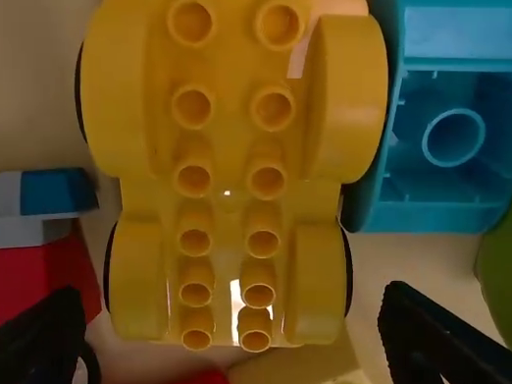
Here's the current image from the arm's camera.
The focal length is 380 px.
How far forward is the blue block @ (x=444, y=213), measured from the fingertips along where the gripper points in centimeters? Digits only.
0.8
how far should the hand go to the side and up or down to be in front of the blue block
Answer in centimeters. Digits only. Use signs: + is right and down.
5.2, -2.2
